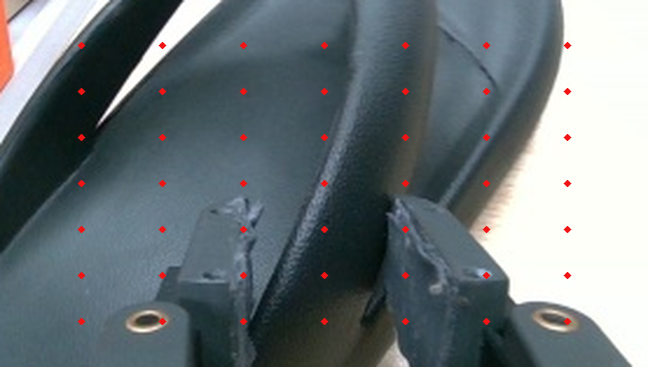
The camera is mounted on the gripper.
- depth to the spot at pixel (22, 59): 7.5 inches.
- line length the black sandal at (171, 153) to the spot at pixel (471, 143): 3.6 inches.
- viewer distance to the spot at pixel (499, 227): 5.9 inches.
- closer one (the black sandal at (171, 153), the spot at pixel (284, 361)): The spot at pixel (284, 361).
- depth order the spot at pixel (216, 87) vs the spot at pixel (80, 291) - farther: The spot at pixel (216, 87).
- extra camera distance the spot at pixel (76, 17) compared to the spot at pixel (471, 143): 3.2 inches.
